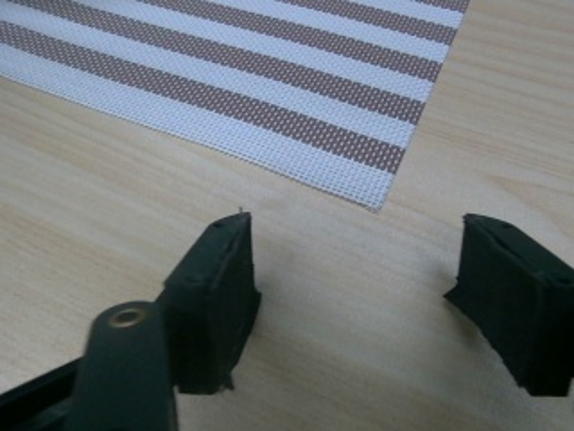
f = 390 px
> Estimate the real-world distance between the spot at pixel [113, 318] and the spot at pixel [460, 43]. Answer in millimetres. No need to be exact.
156
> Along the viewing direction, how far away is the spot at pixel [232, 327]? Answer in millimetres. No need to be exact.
76
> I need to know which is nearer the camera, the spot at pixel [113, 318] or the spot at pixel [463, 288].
spot at pixel [113, 318]
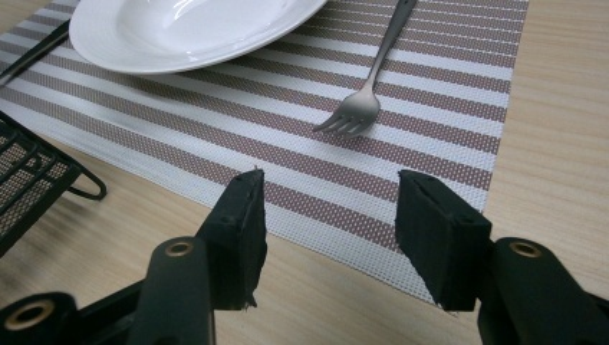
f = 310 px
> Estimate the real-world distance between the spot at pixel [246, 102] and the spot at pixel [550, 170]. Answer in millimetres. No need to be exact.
172
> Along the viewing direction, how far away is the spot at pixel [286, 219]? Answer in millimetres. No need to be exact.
155
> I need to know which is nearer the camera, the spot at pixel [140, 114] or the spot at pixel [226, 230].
spot at pixel [226, 230]
